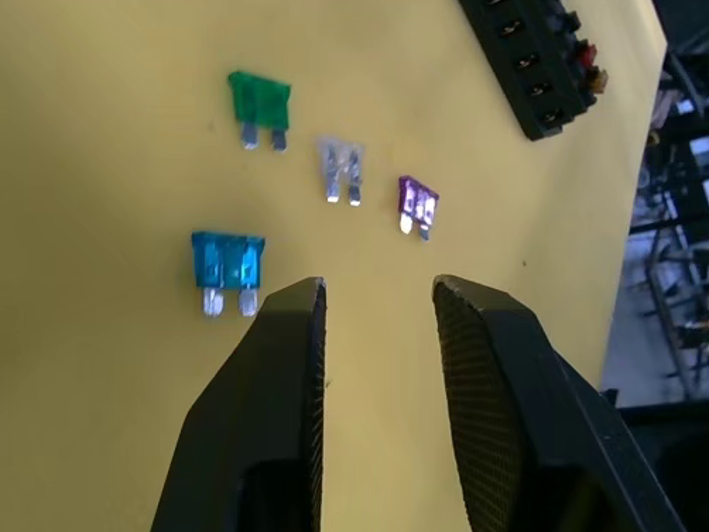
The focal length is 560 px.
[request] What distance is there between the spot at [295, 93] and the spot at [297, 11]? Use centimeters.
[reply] Straight-line distance, the spot at [295, 93] to the spot at [297, 11]: 3.0 cm.
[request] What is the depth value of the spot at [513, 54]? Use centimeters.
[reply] From where the picture was taken, the spot at [513, 54] is about 25.1 cm away.
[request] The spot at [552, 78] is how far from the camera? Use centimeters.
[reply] Relative to the camera, the spot at [552, 78] sits at a depth of 25.2 cm.
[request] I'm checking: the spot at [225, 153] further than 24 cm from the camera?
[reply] No
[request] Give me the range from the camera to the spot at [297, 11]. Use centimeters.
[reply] The distance from the camera to the spot at [297, 11] is 17.0 cm.
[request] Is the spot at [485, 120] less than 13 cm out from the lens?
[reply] No
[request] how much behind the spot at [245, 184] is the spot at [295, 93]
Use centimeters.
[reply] Subtracting the depth of the spot at [245, 184] from that of the spot at [295, 93] gives 2.1 cm.
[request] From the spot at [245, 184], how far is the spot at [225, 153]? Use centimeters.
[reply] The spot at [245, 184] and the spot at [225, 153] sit about 0.9 cm from each other.
